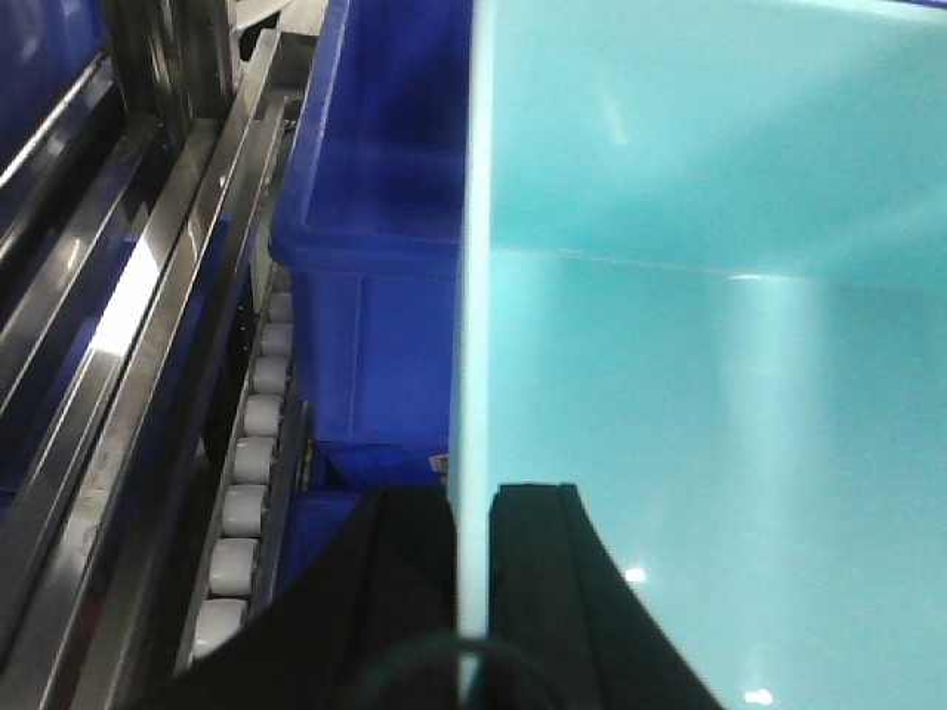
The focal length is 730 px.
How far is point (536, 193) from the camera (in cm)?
24.4
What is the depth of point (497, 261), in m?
0.255
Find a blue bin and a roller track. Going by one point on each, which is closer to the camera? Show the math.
Blue bin: pixel (712, 370), depth: about 23.4 cm
Roller track: pixel (244, 490), depth: about 46.4 cm
Depths: 23.4 < 46.4
Answer: blue bin
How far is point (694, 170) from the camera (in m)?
0.238
